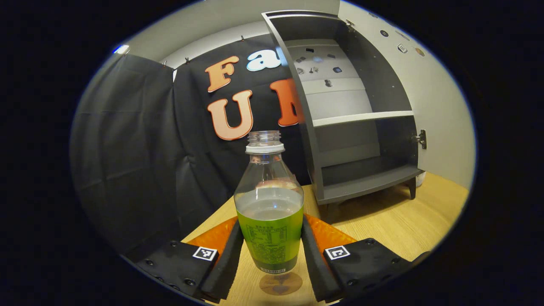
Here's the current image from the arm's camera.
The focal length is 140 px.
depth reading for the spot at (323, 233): 0.089 m
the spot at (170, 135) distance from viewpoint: 0.702 m
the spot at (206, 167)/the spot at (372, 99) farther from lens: The spot at (206, 167)
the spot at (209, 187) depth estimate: 0.846 m
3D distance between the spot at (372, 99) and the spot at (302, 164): 0.537 m
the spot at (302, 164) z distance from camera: 0.731 m
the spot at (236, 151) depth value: 0.807 m
